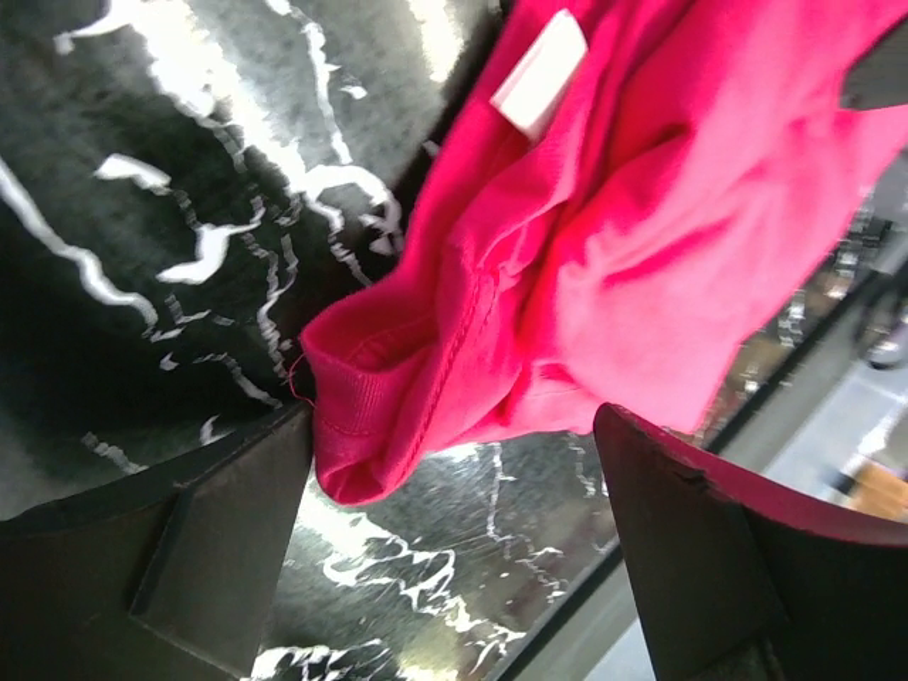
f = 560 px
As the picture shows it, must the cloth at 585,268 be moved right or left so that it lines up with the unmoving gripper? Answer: left
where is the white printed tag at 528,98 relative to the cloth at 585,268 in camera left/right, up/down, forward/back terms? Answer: left: 0.8 in, up: 1.5 in, back: 1.0 in
